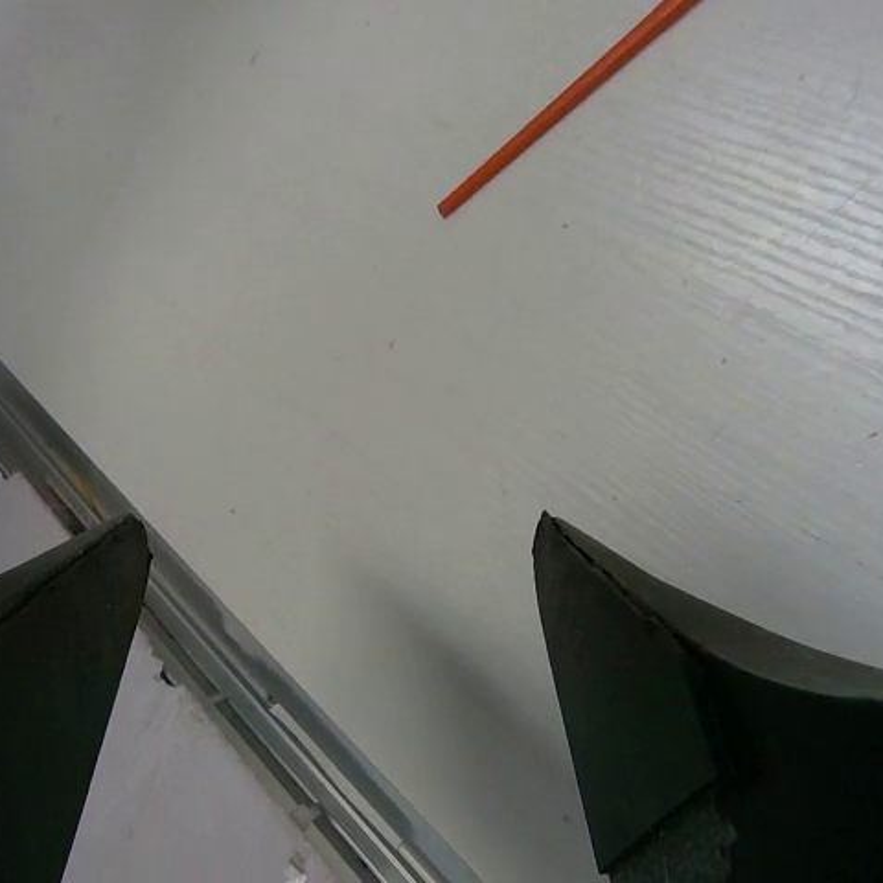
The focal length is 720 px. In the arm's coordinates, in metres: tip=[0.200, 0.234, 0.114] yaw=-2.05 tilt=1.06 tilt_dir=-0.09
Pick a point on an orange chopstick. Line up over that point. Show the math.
Orange chopstick: at (462, 194)
Going straight down, the gripper lands at: (526, 520)
Error right in the image ≈ -0.020 m
Error up in the image ≈ 0.110 m
Image right, in the arm's axes = (cos(yaw), sin(yaw)) = (cos(-2.05), sin(-2.05)) = (-0.461, -0.887)
Image up, in the arm's axes = (-sin(yaw), cos(yaw)) = (0.887, -0.461)
Move = error right * image right + error up * image up = -0.020 * (-0.461, -0.887) + 0.110 * (0.887, -0.461) = (0.107, -0.033) m
New position = tip + move = (0.200, 0.234) + (0.107, -0.033) = (0.307, 0.201) m
Distance to move = sqrt(0.107^2 + (-0.033)^2) = 0.112 m
Lined up before moving (within 0.02 m)? 0.112 >= 0.02, so no
